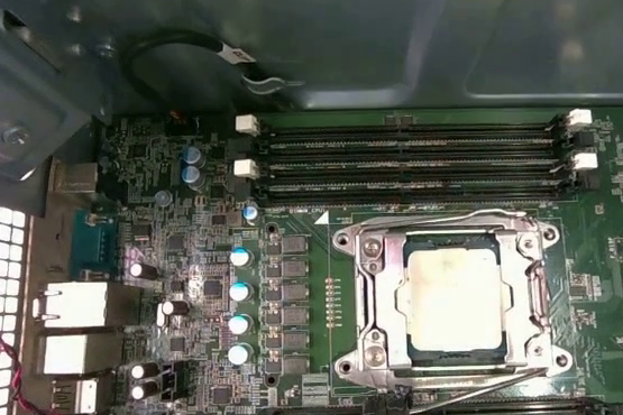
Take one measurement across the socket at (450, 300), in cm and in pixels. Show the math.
Physical span ≈ 8.5 cm
Endpoints: (355, 308), (547, 293)
Apparent span = sqrt((547 - 355)^2 + (308 - 293)^2) = 193 px
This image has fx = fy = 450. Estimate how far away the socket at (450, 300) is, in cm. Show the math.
Distance from the camera = focal length * physical span / apparent span = 450 * 8.5 / 193 = 19.8 cm
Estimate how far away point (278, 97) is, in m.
0.205
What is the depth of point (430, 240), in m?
0.199
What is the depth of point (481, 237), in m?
0.200
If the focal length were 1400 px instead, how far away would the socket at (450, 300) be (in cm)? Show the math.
Distance from the camera = focal length * physical span / apparent span = 1400 * 8.5 / 193 = 61.7 cm
